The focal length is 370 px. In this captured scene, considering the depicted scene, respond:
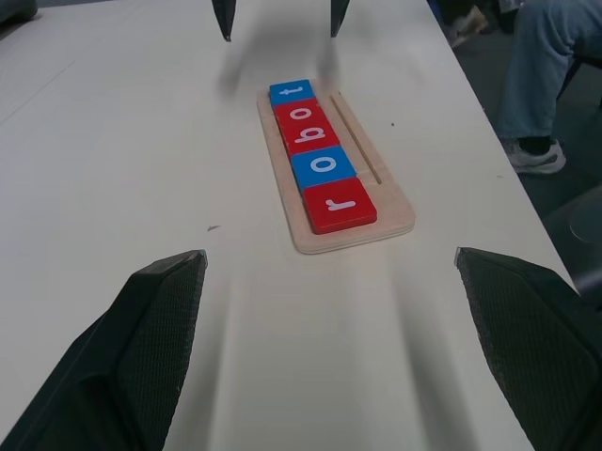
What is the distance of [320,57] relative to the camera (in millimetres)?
335

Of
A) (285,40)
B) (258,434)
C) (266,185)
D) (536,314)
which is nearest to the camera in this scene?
(536,314)

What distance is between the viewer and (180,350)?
81 mm

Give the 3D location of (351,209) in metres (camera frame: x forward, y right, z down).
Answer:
(0.190, 0.025, -0.009)

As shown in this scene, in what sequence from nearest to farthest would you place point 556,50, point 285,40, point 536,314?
1. point 536,314
2. point 285,40
3. point 556,50

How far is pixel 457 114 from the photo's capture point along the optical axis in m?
0.256

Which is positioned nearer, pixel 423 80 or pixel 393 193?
pixel 393 193

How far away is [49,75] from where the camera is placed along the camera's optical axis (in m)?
0.376

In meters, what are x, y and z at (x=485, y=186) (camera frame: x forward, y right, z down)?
(0.205, 0.102, -0.023)

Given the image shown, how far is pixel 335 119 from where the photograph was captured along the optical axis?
0.258 metres

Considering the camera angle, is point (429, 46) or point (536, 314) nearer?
point (536, 314)

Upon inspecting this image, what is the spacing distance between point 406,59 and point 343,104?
0.095 metres

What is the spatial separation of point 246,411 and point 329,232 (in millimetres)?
90

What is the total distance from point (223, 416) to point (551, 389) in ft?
0.361

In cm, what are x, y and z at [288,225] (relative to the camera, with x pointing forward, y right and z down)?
(19.8, -0.7, -0.2)

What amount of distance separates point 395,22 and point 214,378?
378 mm

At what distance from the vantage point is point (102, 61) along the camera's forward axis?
390mm

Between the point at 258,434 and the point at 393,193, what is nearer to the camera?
the point at 258,434

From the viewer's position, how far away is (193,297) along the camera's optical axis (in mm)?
93

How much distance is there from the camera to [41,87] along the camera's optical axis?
358 mm

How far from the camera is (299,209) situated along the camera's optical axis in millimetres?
202

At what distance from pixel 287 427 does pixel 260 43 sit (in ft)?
1.156

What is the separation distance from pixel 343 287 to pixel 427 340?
4.2cm
